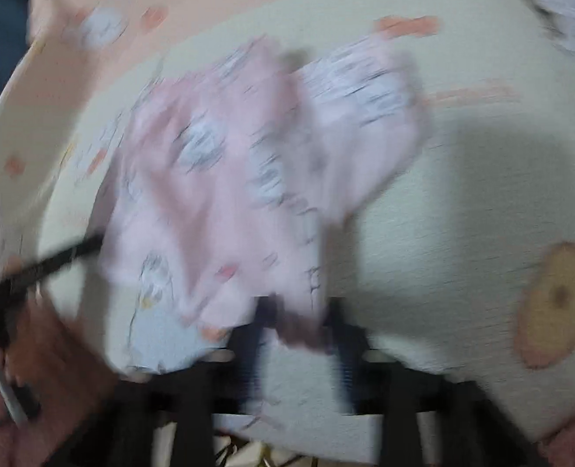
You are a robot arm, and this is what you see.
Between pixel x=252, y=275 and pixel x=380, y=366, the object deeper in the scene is pixel x=252, y=275.
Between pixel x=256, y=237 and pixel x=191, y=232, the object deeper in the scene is pixel x=191, y=232.
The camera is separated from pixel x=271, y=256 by 13.6 centimetres.
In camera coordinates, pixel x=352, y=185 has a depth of 14.7 centimetres.
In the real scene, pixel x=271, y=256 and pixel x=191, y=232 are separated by 6.1 centimetres, point to point.
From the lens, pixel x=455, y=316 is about 13.5 centimetres away.
